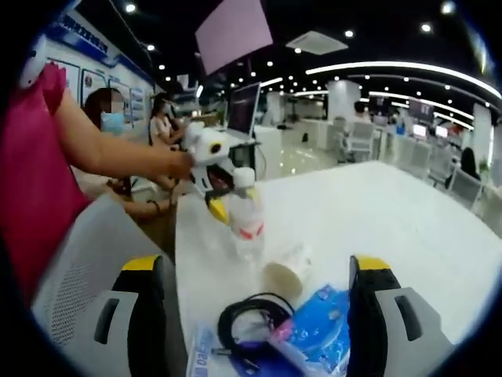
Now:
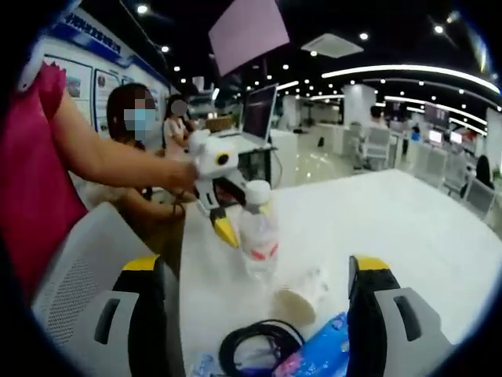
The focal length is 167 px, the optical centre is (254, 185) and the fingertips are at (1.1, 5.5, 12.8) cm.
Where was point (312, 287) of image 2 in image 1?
[296, 261]
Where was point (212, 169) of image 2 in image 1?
[206, 157]
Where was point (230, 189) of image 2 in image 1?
[221, 176]
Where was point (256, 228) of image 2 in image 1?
[244, 210]
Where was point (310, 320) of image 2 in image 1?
[297, 292]
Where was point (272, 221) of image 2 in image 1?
[258, 205]
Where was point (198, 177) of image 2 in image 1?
[194, 165]
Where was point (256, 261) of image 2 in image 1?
[245, 240]
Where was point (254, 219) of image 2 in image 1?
[242, 202]
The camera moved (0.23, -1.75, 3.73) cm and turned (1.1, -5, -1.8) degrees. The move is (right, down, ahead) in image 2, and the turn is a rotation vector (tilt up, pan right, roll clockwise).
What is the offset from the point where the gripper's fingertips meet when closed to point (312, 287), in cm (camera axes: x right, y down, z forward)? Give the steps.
In image 1: (296, 261)
Lens distortion: too large to triangulate
Depth: about 17.9 cm
Right of the camera: about 7.6 cm
Down from the camera: about 13.4 cm
From the fingertips = (right, down, depth) - fingertips = (7.6, 13.4, 17.9) - (1.1, 5.5, 12.8) = (6.5, 7.9, 5.1) cm
Would the fingertips close on that exact spot? no
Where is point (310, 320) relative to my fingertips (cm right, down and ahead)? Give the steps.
In image 1: (297, 292)
Lens distortion: too large to triangulate
Depth: about 15.4 cm
Right of the camera: about 7.2 cm
Down from the camera: about 17.5 cm
From the fingertips = (right, down, depth) - fingertips = (7.2, 17.5, 15.4) - (1.1, 5.5, 12.8) = (6.1, 12.0, 2.6) cm
Would the fingertips close on that exact spot? no
